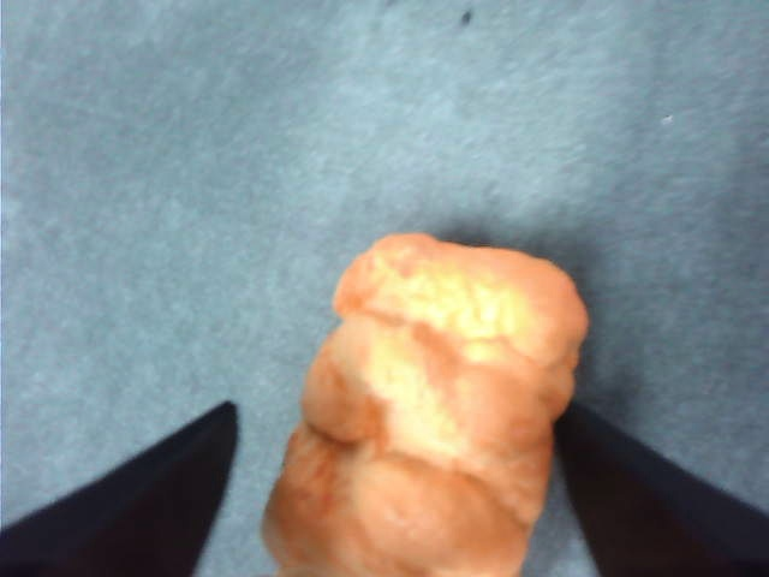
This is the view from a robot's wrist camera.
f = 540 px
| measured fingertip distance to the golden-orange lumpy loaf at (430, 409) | 2.5 centimeters |
